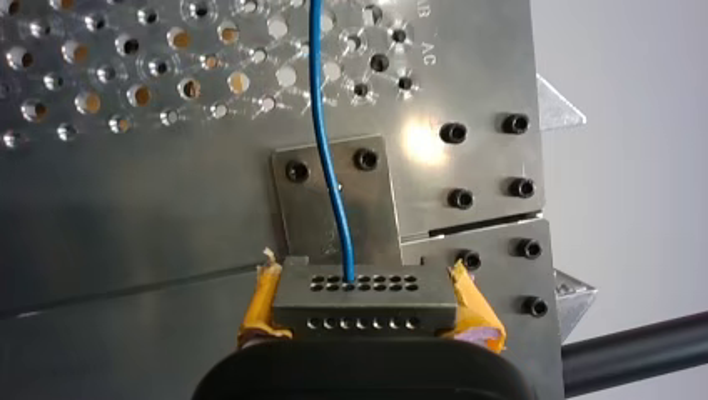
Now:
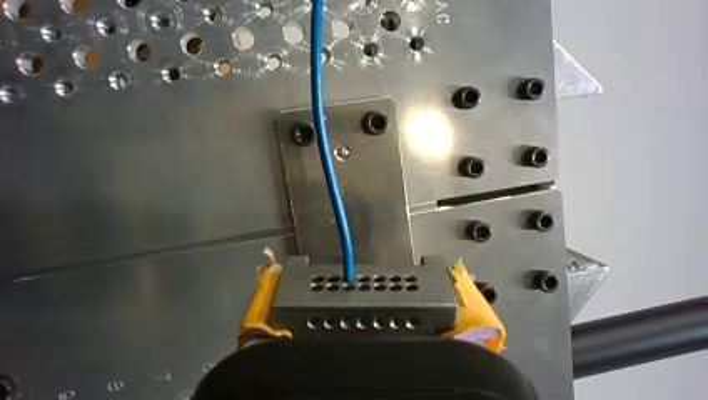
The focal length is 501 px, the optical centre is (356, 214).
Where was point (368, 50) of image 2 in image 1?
[358, 90]
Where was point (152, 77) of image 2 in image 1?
[151, 120]
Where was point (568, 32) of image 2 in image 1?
[552, 65]
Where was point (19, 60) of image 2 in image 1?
[23, 107]
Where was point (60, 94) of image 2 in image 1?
[63, 138]
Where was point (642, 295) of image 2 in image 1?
[630, 315]
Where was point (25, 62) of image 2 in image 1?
[29, 108]
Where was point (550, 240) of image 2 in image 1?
[538, 267]
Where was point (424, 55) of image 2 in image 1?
[413, 93]
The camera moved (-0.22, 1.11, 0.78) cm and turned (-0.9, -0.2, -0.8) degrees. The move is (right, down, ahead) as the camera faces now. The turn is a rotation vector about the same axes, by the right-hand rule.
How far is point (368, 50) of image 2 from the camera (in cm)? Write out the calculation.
Match in image 1: (358, 90)
Lens distortion: small
With the camera's turn undone = (358, 90) rotated by (0.9, 0.2, 0.8) degrees = (362, 82)
Disparity in y = 82 - 50 = 32 px
Pixels from centre = 82 - 214 = -132 px
Depth = (focal length * move down - pixels from centre * move ahead) / disparity = (501 * 1.11 - (-132) * 0.78) / 32 = (556.11 - (-102.96)) / 32 = 659.07 / 32 = 20.6 cm
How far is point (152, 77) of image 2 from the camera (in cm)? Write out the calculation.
Match in image 1: (151, 120)
Lens distortion: small
With the camera's turn undone = (151, 120) rotated by (0.9, 0.2, 0.8) degrees = (154, 109)
Disparity in y = 109 - 77 = 32 px
Pixels from centre = 109 - 214 = -105 px
Depth = (focal length * move down - pixels from centre * move ahead) / disparity = (501 * 1.11 - (-105) * 0.78) / 32 = (556.11 - (-81.9)) / 32 = 638.01 / 32 = 19.9 cm
